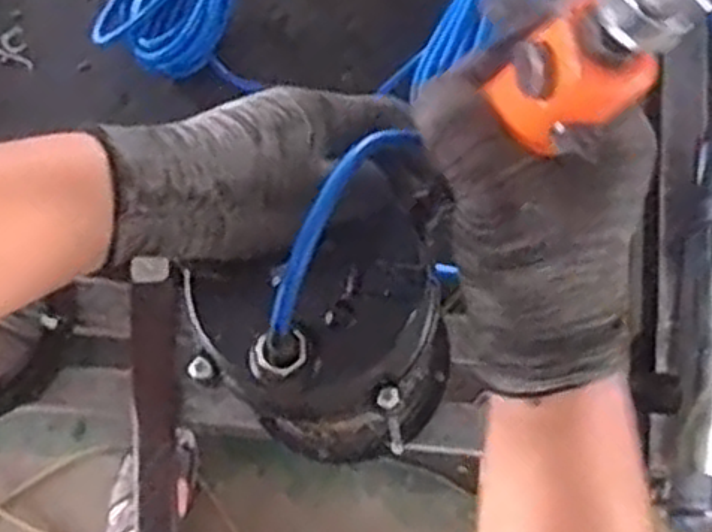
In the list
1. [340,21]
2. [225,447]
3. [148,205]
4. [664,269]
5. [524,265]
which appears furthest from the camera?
[225,447]

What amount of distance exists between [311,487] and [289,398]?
103.6 cm

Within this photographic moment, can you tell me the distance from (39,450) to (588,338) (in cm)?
128.4

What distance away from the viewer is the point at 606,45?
0.287 meters

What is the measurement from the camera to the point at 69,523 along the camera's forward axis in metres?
1.475

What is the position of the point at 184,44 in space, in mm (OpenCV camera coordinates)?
(-129, -169, 735)

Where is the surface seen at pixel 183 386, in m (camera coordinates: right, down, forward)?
(-0.119, 0.083, 0.698)

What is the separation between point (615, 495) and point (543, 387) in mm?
47

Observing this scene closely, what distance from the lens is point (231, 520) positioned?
1.445 metres

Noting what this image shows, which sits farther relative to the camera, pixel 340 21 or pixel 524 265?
pixel 340 21

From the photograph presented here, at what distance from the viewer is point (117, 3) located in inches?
29.51

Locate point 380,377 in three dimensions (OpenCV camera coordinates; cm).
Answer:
(1.3, 5.4, 48.2)

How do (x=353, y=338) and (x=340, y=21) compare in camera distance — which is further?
(x=340, y=21)

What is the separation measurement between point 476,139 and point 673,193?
0.419 metres

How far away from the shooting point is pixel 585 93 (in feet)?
0.994

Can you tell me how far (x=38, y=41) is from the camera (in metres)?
0.785

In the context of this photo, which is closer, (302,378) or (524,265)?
(524,265)

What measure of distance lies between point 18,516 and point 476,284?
1.272m

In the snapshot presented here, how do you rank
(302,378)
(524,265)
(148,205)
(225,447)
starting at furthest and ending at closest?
(225,447), (302,378), (148,205), (524,265)

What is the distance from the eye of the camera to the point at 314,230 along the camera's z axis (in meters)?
0.391

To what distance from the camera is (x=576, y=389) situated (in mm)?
362

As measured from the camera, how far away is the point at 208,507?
145.0 centimetres

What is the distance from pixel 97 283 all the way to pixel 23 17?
236mm
